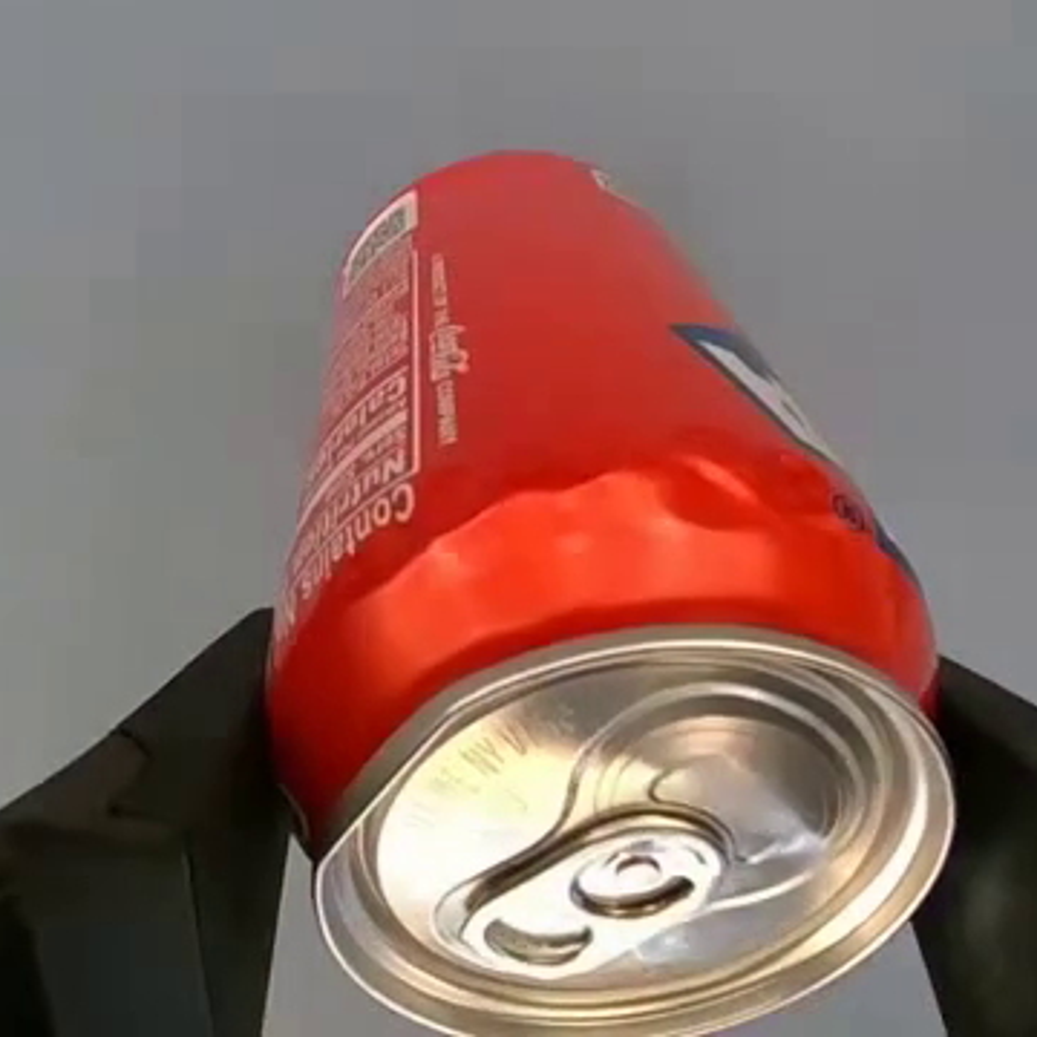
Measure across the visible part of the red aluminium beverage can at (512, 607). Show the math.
Physical span ≈ 5.3 cm
Endpoints: (272, 645), (895, 547)
Span in the image = √((895 - 272)² + (645 - 547)²) = 631 px
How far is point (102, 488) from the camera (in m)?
0.22
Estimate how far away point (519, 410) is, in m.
0.08
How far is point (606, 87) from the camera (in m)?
0.19
